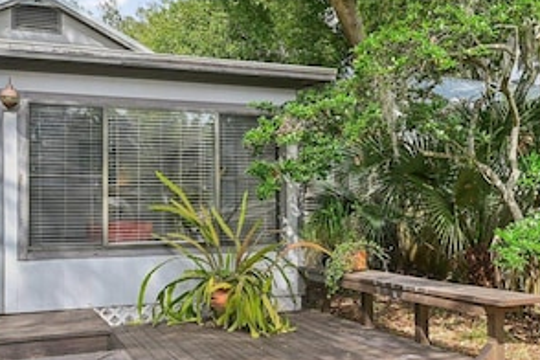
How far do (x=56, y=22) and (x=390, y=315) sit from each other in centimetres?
674

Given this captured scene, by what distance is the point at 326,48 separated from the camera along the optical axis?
10301 mm

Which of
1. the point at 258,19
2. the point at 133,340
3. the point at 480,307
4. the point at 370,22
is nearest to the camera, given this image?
the point at 480,307

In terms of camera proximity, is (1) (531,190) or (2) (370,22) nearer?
(1) (531,190)

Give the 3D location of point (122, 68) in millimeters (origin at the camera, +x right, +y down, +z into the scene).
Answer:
(-1353, -1008, 5960)

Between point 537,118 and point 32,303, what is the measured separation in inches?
187

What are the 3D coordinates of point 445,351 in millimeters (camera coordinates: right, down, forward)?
(1289, 1264, 4638)

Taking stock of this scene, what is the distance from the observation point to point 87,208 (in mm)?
5890

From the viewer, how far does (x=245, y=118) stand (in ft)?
21.4

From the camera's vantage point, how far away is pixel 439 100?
6.07 m

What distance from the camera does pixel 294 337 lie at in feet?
17.0

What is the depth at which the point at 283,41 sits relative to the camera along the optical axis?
1023 cm

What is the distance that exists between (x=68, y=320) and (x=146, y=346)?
79cm

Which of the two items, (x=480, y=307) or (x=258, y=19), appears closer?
(x=480, y=307)

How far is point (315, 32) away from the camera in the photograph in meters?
10.0

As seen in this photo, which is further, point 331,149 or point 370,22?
point 370,22

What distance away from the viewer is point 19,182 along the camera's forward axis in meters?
5.65

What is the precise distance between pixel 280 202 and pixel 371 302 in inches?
60.3

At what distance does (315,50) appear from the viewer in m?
10.3

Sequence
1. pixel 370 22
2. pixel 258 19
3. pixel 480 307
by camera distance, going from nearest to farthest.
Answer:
1. pixel 480 307
2. pixel 370 22
3. pixel 258 19

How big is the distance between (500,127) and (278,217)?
2.31 m

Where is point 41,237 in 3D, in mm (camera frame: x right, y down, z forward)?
(-2033, 520, 5685)

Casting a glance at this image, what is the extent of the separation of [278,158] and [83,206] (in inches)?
79.2
